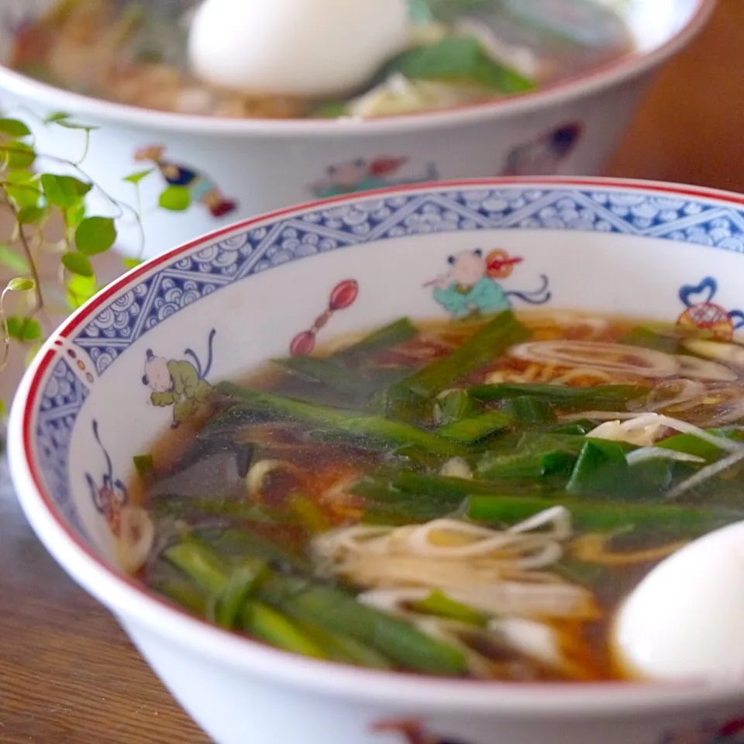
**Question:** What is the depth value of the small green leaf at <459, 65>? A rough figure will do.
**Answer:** 44 cm

